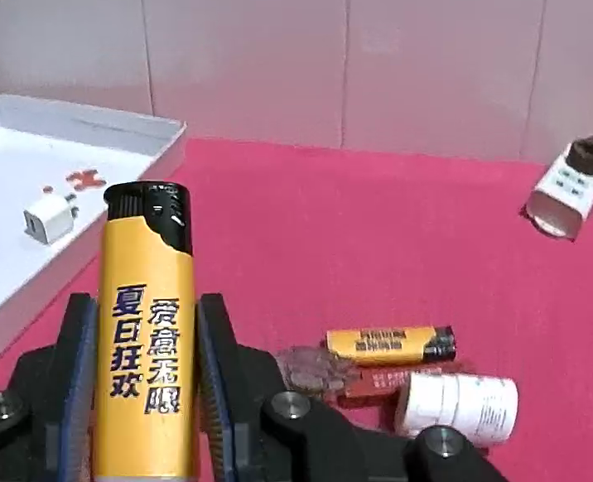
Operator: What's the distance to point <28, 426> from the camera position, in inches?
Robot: ~2.9 in
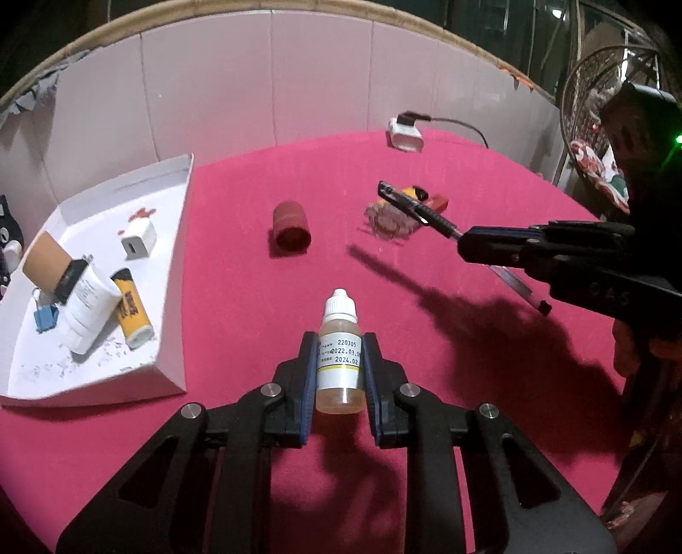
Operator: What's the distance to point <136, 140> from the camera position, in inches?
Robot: ~10.2 in
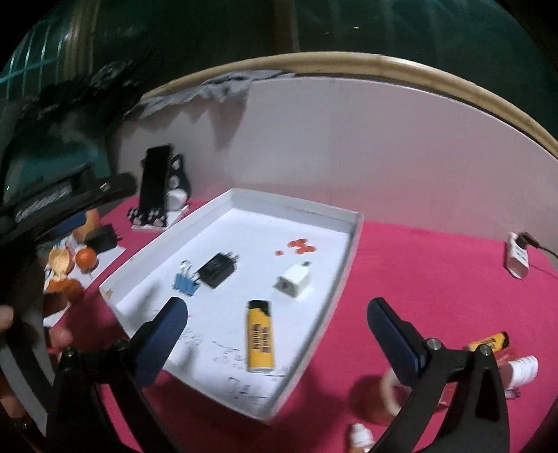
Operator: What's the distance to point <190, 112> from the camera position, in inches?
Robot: ~14.0 in
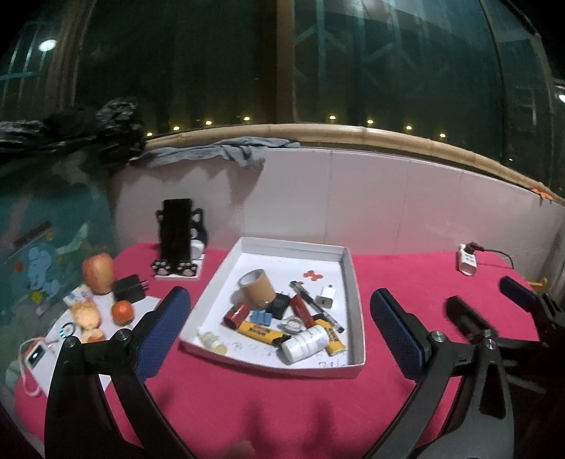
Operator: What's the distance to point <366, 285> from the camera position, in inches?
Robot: ~16.6 in
